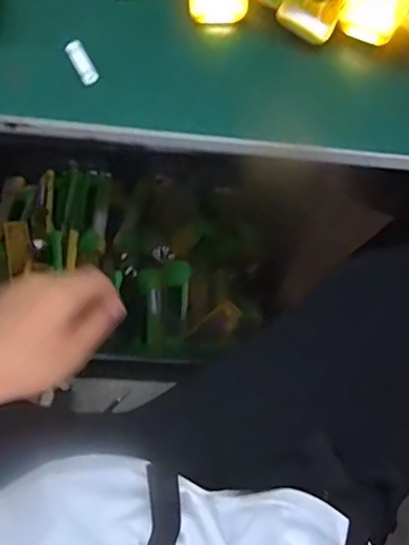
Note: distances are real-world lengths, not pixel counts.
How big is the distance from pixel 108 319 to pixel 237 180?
802mm

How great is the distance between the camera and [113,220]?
1.162 metres

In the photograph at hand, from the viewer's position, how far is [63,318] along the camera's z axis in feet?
1.407

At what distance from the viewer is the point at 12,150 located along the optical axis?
1232mm

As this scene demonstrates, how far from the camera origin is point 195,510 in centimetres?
43.6

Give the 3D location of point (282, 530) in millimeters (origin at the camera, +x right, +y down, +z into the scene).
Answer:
(60, 196, 415)

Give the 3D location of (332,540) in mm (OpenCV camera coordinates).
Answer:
(100, 208, 421)

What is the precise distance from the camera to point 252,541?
421mm

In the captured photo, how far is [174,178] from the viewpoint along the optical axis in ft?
3.937

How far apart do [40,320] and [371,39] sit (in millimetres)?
325

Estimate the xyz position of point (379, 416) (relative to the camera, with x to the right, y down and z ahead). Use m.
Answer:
(0.141, 0.116, 0.438)

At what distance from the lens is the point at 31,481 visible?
17.60 inches

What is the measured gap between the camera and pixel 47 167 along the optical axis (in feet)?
4.101

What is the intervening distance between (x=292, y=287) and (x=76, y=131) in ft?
1.716

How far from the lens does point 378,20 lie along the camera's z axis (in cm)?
41.8
